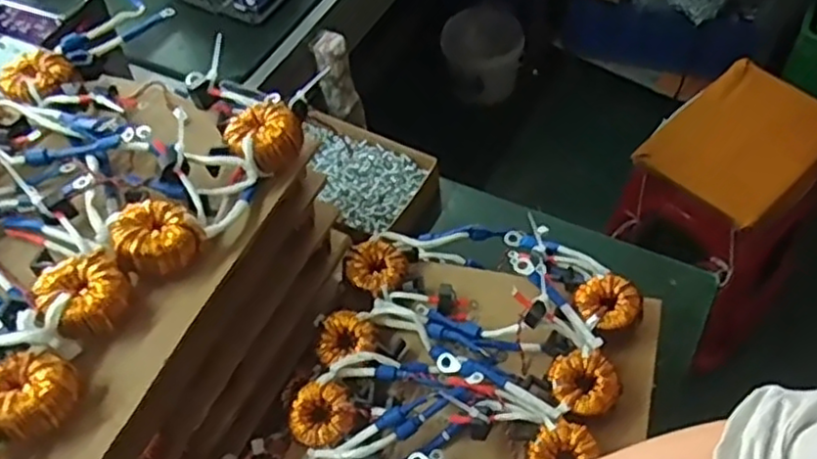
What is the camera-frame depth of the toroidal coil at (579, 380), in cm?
59.9
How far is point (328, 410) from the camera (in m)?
0.591
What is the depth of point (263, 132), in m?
0.577
